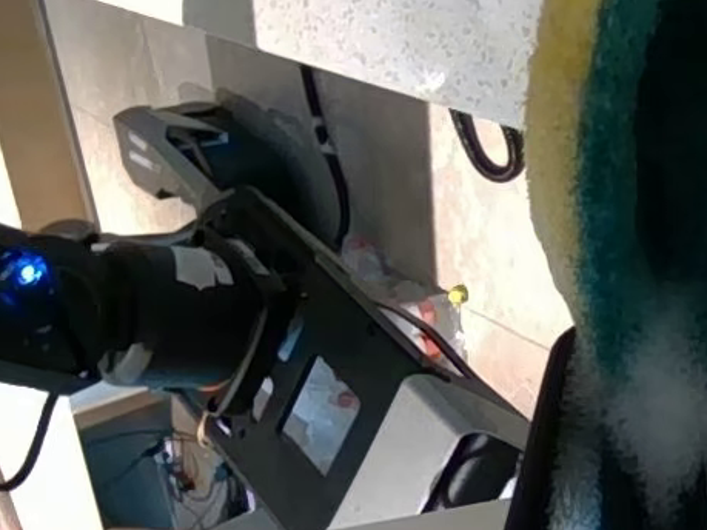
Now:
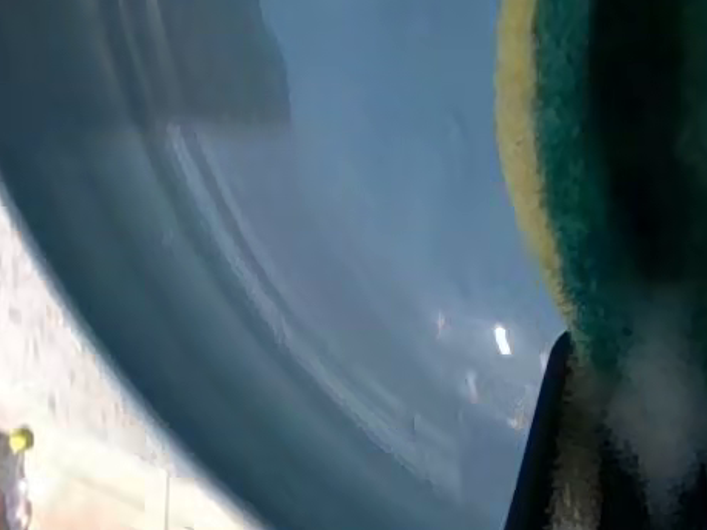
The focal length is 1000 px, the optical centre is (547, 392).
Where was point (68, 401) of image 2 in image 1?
[370, 53]
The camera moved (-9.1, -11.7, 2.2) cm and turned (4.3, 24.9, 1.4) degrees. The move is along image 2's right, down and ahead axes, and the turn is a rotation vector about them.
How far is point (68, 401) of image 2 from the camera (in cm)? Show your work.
Match in image 1: (370, 53)
Lens distortion: small
Corrected for the turn = (370, 53) rotated by (-4.3, -24.9, -1.4) degrees = (-149, 88)
Disparity in y = 88 − 401 = -313 px
Pixels from centre = 88 − 392 = -304 px
Depth = (focal length × move down − pixels from centre × move ahead) ÷ disparity = (1000 × (-11.7) − (-304) × 2.2) ÷ (-313) = (-11700 − (-668.8)) ÷ (-313) = -11031.2 ÷ (-313) = 35.2 cm
